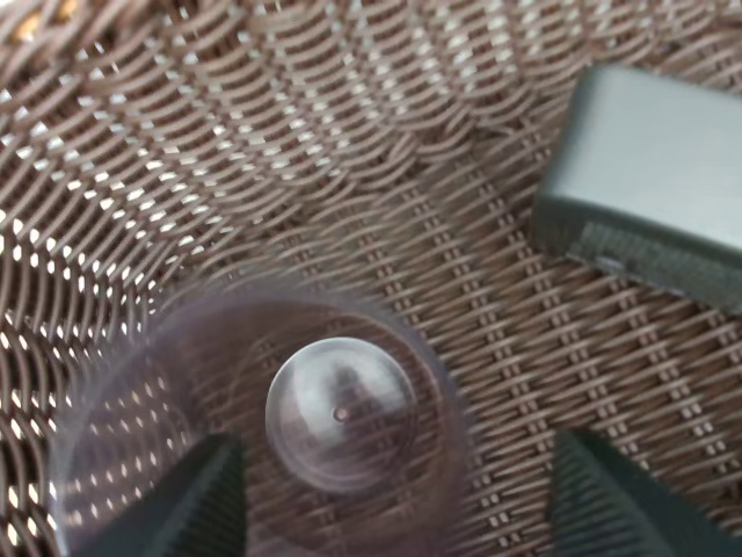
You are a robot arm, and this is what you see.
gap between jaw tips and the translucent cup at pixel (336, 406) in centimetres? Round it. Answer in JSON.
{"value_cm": 9}

